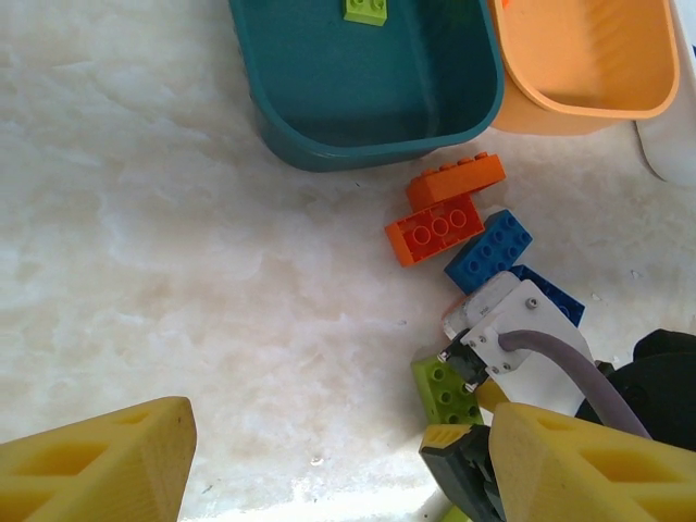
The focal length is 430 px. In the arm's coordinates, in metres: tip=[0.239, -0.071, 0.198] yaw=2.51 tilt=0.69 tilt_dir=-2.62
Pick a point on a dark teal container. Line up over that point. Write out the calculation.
Dark teal container: at (349, 95)
Going straight down, the gripper lands at: (248, 366)
Offset right in the image: about 0.063 m
Offset up in the image: about 0.192 m
Image right, in the arm's axes = (cos(yaw), sin(yaw)) = (cos(2.51), sin(2.51)) = (-0.807, 0.590)
Image up, in the arm's axes = (-sin(yaw), cos(yaw)) = (-0.590, -0.807)
Move = offset right * image right + offset up * image up = 0.063 * (-0.807, 0.590) + 0.192 * (-0.590, -0.807) = (-0.164, -0.118) m
New position = tip + move = (0.239, -0.071) + (-0.164, -0.118) = (0.075, -0.189) m
Distance to move = sqrt((-0.164)^2 + (-0.118)^2) = 0.202 m
Lined up before moving (within 0.02 m)? 0.202 >= 0.02, so no
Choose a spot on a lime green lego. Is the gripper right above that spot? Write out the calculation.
Lime green lego: at (450, 405)
Going straight down, the gripper lands at: (248, 366)
Offset right in the image: about 0.131 m
Offset up in the image: about -0.026 m
Image right, in the arm's axes = (cos(yaw), sin(yaw)) = (cos(2.51), sin(2.51)) = (-0.807, 0.590)
Image up, in the arm's axes = (-sin(yaw), cos(yaw)) = (-0.590, -0.807)
Move = offset right * image right + offset up * image up = 0.131 * (-0.807, 0.590) + (-0.026) * (-0.590, -0.807) = (-0.090, 0.098) m
New position = tip + move = (0.239, -0.071) + (-0.090, 0.098) = (0.149, 0.027) m
Distance to move = sqrt((-0.090)^2 + 0.098^2) = 0.133 m
Lined up (within 0.02 m)? 0.133 >= 0.02, so no
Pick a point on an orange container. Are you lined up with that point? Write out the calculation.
Orange container: at (593, 64)
Going straight down, the gripper lands at: (248, 366)
Offset right in the image: about 0.290 m
Offset up in the image: about 0.261 m
Image right, in the arm's axes = (cos(yaw), sin(yaw)) = (cos(2.51), sin(2.51)) = (-0.807, 0.590)
Image up, in the arm's axes = (-sin(yaw), cos(yaw)) = (-0.590, -0.807)
Move = offset right * image right + offset up * image up = 0.290 * (-0.807, 0.590) + 0.261 * (-0.590, -0.807) = (-0.388, -0.040) m
New position = tip + move = (0.239, -0.071) + (-0.388, -0.040) = (-0.149, -0.111) m
Distance to move = sqrt((-0.388)^2 + (-0.040)^2) = 0.390 m
Lined up (within 0.02 m)? 0.390 >= 0.02, so no
